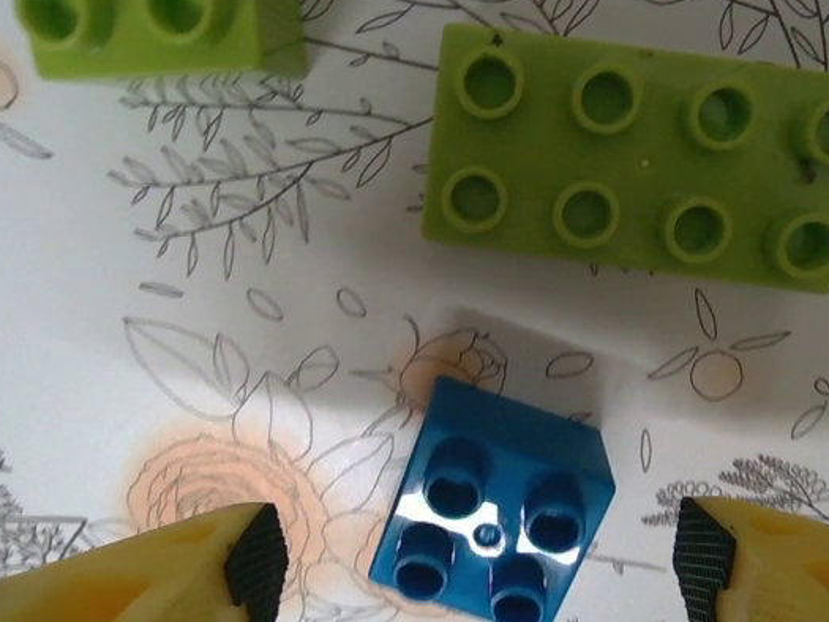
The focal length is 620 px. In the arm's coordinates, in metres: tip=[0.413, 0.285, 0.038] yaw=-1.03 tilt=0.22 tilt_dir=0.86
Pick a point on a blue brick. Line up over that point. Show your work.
Blue brick: at (493, 507)
Where the gripper would land: (482, 520)
Offset right in the image: about 0.001 m
Offset up in the image: about 0.002 m
Image right, in the arm's axes = (cos(yaw), sin(yaw)) = (cos(-1.03), sin(-1.03)) = (0.515, -0.857)
Image up, in the arm's axes = (-sin(yaw), cos(yaw)) = (0.857, 0.515)
Move = offset right * image right + offset up * image up = 0.001 * (0.515, -0.857) + 0.002 * (0.857, 0.515) = (0.002, 0.000) m
New position = tip + move = (0.413, 0.285) + (0.002, 0.000) = (0.415, 0.285) m
Length of the move = sqrt(0.002^2 + 0.000^2) = 0.002 m
Lined up before the move (within 0.02 m)? 0.002 < 0.02, so yes
